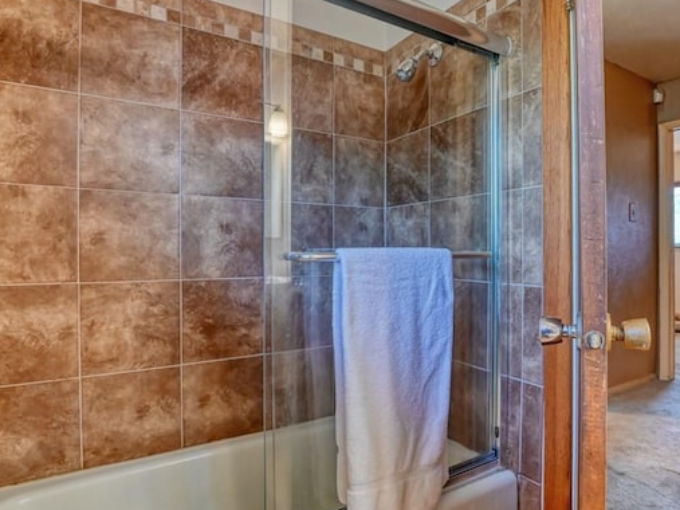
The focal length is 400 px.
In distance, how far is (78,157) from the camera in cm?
145

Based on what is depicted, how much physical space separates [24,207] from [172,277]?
50 cm

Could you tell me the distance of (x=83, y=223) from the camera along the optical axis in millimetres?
1461

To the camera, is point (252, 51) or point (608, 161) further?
point (252, 51)

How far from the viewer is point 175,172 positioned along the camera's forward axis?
159 centimetres

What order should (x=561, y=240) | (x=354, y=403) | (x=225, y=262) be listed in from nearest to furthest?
(x=561, y=240) → (x=354, y=403) → (x=225, y=262)

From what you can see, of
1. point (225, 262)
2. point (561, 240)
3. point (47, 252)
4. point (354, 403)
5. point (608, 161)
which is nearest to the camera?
point (561, 240)

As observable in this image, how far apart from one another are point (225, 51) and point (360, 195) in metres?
0.80

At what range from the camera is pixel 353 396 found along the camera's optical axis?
109cm

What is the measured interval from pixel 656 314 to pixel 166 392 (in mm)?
1635

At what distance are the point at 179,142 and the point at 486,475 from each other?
5.47 ft

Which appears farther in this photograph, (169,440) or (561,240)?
(169,440)

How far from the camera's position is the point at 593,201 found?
638mm

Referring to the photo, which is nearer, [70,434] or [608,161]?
[608,161]

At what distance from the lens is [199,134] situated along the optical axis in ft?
5.32

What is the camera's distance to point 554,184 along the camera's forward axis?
731 millimetres

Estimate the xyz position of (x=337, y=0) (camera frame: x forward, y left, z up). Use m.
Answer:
(1.25, 0.01, 0.80)

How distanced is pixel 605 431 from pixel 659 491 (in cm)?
67

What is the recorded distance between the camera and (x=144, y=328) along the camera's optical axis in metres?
1.55

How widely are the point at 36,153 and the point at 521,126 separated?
164 cm

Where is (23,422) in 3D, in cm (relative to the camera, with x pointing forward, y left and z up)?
(139, 105, -55)

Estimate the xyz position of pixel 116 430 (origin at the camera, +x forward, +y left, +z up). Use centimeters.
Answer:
(151, 81, -64)

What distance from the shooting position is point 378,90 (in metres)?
1.77
